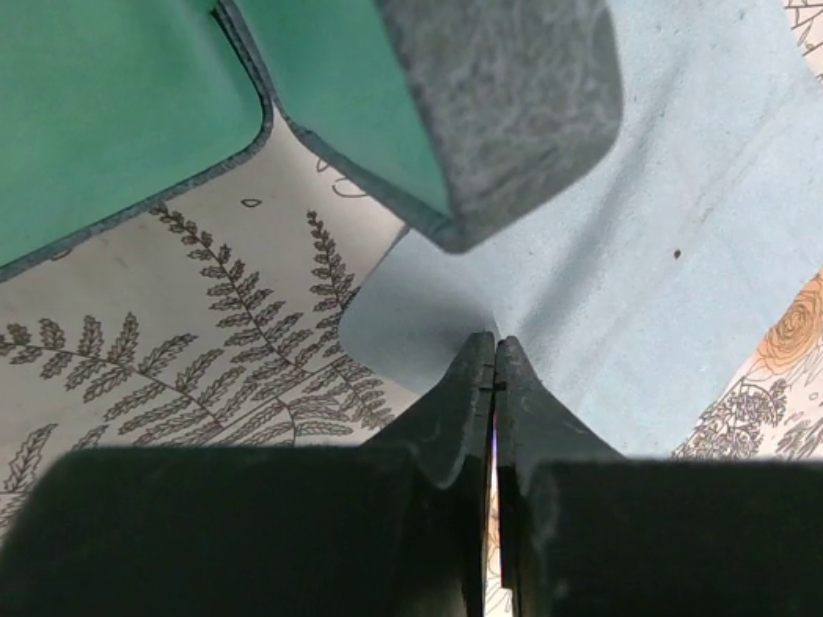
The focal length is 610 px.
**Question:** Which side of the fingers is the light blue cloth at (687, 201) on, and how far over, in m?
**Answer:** Right 0.05 m.

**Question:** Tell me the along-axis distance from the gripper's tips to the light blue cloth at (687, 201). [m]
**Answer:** Roughly 0.04 m.

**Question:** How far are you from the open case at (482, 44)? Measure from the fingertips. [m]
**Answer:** Roughly 0.12 m.

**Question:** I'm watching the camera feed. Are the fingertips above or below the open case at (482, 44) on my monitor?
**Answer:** Below.

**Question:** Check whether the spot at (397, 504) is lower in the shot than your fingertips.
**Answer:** Yes.

